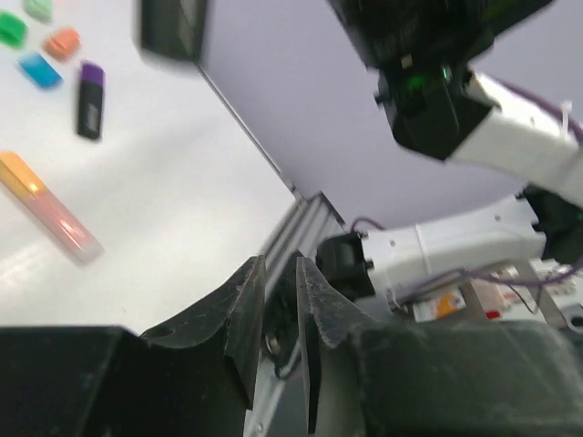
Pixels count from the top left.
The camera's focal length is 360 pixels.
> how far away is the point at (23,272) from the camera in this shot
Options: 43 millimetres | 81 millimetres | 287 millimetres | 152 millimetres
287 millimetres
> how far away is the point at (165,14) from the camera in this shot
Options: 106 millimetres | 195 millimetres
106 millimetres
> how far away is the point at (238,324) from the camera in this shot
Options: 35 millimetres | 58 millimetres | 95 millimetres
95 millimetres
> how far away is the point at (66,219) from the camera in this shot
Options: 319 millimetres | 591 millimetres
319 millimetres
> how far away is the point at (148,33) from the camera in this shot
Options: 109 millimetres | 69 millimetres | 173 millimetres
109 millimetres
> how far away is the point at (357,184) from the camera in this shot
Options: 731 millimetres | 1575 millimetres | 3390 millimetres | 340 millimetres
731 millimetres
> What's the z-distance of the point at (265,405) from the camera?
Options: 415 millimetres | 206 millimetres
415 millimetres
